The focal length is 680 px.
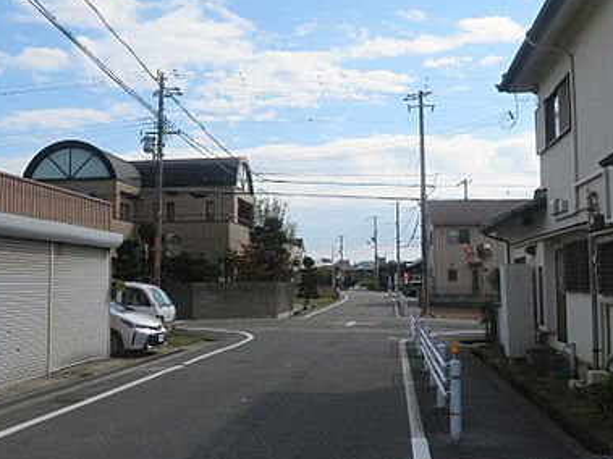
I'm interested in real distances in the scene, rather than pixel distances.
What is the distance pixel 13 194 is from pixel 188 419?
560 centimetres

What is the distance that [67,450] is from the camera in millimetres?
6713

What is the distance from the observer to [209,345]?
1940 centimetres

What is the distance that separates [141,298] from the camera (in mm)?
22282

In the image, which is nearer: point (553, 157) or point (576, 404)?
point (576, 404)

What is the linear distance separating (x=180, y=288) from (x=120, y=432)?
24942mm

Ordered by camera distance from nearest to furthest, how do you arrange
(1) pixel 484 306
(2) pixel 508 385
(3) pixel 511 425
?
1. (3) pixel 511 425
2. (2) pixel 508 385
3. (1) pixel 484 306

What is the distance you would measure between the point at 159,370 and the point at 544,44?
31.4 feet

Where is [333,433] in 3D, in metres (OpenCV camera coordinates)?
(0.30, 2.27, 7.54)

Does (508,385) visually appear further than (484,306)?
No

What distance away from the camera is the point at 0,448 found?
6.83 metres

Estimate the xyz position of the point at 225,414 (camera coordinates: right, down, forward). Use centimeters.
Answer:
(-103, 235, 859)

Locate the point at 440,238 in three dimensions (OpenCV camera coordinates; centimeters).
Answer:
(990, 66, 5048)

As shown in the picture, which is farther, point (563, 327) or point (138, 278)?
point (138, 278)

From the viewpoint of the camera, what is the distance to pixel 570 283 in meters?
12.0

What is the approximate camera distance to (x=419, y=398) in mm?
10103

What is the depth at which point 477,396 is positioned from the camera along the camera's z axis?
34.2 ft

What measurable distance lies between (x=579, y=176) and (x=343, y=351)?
313 inches

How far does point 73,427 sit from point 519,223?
38.4 ft

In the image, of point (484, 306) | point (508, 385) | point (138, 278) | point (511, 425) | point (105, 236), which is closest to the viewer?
point (511, 425)

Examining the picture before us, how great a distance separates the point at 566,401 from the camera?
906cm

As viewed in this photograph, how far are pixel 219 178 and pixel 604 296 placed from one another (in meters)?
31.1

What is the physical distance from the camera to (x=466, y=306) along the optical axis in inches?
1712
